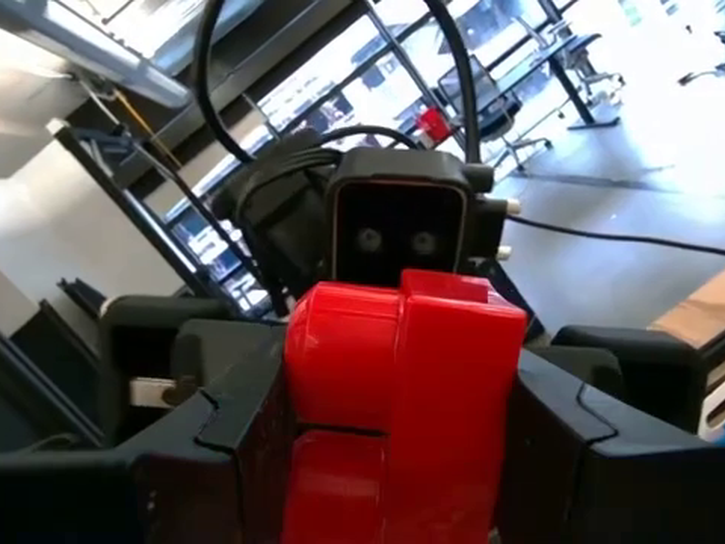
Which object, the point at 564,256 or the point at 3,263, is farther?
the point at 3,263

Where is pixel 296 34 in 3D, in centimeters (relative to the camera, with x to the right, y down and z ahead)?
(-57.9, -208.4, 425.6)

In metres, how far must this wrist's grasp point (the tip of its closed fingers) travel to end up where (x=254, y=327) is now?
0.047

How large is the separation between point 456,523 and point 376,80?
15.094ft

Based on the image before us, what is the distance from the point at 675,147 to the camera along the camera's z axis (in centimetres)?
317.4

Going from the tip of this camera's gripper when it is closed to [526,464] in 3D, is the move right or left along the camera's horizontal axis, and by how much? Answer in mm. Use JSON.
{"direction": "right", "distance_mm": 19}

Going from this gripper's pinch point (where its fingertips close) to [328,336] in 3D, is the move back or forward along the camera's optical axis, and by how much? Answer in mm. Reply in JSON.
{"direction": "back", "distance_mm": 26}

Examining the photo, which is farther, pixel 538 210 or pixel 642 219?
pixel 538 210

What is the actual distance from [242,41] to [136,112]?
1197mm

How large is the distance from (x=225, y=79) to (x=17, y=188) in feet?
7.203

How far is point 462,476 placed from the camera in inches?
3.31

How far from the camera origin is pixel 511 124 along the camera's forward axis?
437.1cm

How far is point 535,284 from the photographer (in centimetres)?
294.0

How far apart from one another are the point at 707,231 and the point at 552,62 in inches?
97.48

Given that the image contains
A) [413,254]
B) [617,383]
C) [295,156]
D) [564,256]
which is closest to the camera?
[617,383]

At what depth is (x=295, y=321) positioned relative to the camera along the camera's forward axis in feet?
0.289

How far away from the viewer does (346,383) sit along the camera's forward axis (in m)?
0.083

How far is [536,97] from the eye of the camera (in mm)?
4377

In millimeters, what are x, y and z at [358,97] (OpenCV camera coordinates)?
(-39, -1555, 4371)

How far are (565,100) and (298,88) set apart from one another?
2.350 m

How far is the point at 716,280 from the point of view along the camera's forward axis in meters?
0.732

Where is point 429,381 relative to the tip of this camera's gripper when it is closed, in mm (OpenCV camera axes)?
(5, 0, -28)

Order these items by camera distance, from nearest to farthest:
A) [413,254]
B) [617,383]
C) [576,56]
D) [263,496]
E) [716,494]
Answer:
[716,494]
[263,496]
[617,383]
[413,254]
[576,56]

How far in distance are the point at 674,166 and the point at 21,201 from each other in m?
5.129

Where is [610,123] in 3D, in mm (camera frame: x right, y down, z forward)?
(2104, -1265, 4238)

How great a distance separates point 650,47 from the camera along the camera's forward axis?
4040mm

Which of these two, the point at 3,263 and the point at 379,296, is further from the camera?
the point at 3,263
